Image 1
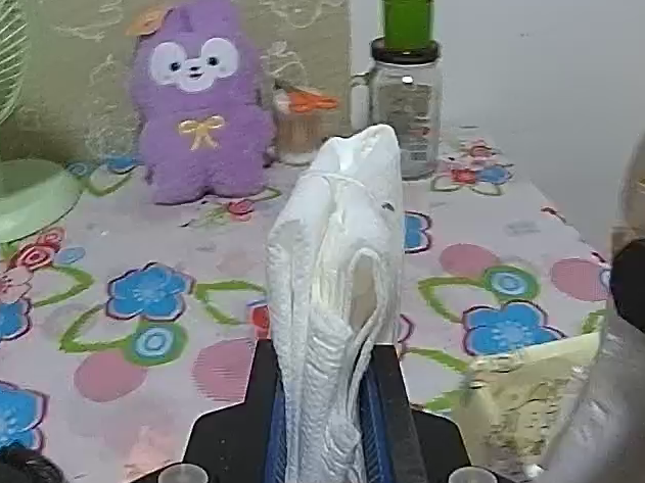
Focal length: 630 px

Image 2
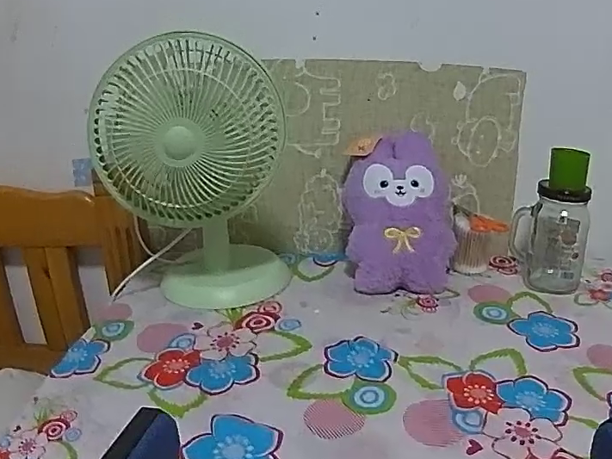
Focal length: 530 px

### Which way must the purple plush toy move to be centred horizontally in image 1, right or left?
right

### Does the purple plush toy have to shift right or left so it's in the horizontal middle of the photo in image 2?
left

